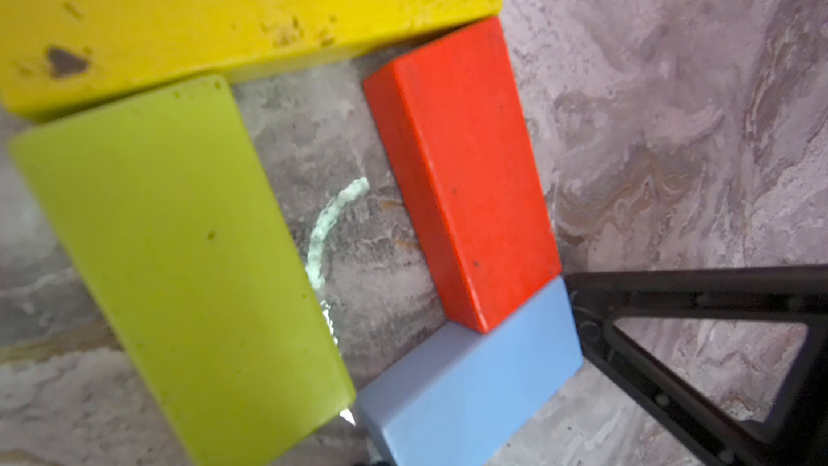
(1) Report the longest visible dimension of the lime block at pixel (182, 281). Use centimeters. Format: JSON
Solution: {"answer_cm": 6.0}
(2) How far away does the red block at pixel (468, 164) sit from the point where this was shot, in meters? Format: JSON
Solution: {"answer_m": 0.082}
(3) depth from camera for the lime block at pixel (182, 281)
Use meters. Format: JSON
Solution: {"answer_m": 0.060}
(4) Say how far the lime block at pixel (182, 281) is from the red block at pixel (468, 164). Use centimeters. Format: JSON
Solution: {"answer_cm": 5.9}
